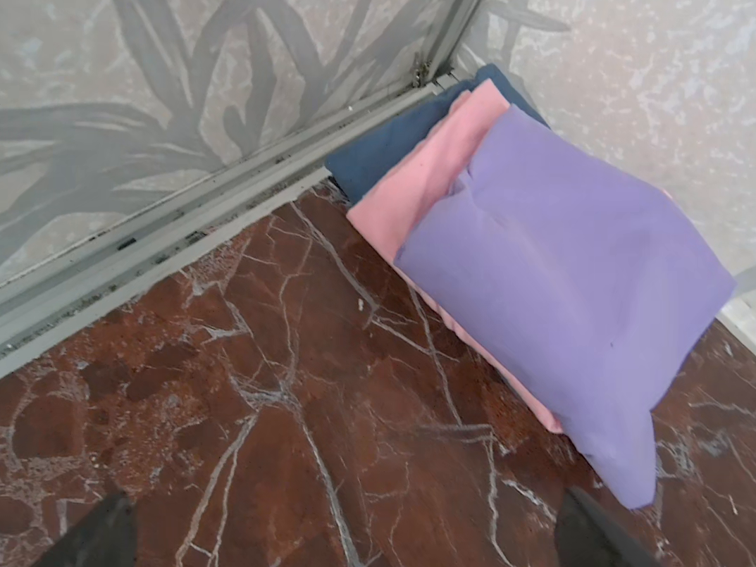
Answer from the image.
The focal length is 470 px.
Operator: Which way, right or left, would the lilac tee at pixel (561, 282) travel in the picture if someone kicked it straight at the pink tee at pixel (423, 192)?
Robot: left
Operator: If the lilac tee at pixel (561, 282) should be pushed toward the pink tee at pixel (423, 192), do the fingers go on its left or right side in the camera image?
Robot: right
